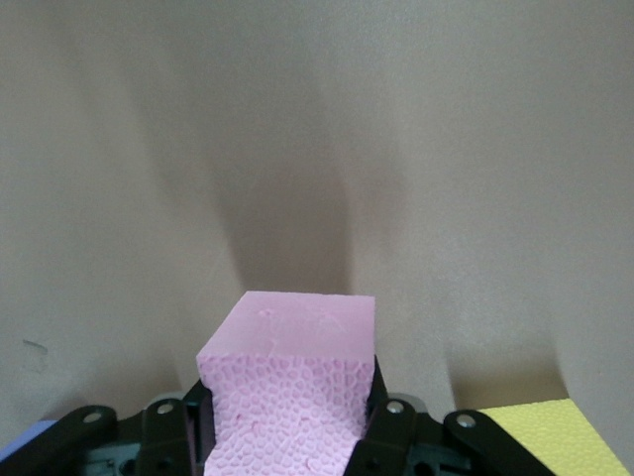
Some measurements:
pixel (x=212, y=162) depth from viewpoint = 23 centimetres
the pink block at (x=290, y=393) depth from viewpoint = 13 centimetres
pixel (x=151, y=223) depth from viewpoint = 24 centimetres
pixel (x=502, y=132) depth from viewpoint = 20 centimetres
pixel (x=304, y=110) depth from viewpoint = 21 centimetres
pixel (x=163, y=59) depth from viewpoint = 22 centimetres
